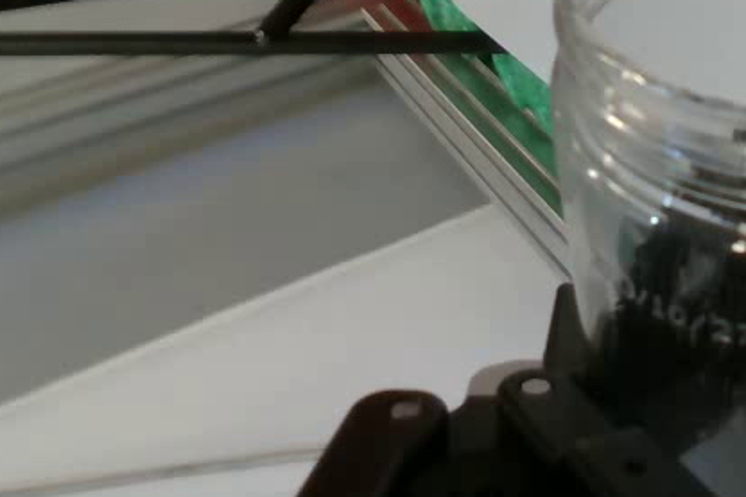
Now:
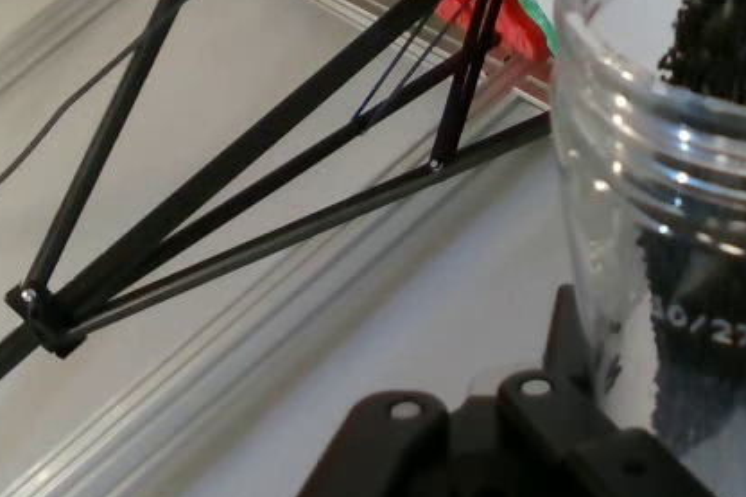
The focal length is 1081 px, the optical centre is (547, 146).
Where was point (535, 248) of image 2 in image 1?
[319, 169]
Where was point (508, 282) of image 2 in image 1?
[279, 191]
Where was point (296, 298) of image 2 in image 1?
[47, 124]
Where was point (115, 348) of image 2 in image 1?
out of view
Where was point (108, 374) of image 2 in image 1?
out of view
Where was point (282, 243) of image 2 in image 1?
[62, 49]
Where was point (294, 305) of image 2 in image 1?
[42, 130]
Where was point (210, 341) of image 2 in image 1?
out of view
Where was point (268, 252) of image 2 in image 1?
[42, 52]
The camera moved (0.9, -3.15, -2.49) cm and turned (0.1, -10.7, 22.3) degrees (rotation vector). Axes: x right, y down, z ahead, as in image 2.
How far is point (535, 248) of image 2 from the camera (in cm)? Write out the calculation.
Same point in image 1: (319, 169)
Lens distortion: small
Without the rotation = (319, 169) rotated by (-0.1, 10.7, -22.3) degrees = (545, 215)
Disparity in y = 215 − 248 = -33 px
Pixels from centre = 215 − 146 = 69 px
Depth = (focal length × move down − pixels from centre × move ahead) ÷ disparity = (1081 × (-3.15) − 69 × (-2.49)) ÷ (-33) = (-3405.15 − (-171.81)) ÷ (-33) = -3233.34 ÷ (-33) = 98.0 cm
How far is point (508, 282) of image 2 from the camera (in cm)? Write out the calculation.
Same point in image 1: (279, 191)
Lens distortion: small
Without the rotation = (279, 191) rotated by (-0.1, 10.7, -22.3) degrees = (517, 249)
Disparity in y = 249 − 282 = -33 px
Pixels from centre = 249 − 146 = 103 px
Depth = (focal length × move down − pixels from centre × move ahead) ÷ disparity = (1081 × (-3.15) − 103 × (-2.49)) ÷ (-33) = (-3405.15 − (-256.47)) ÷ (-33) = -3148.68 ÷ (-33) = 95.4 cm
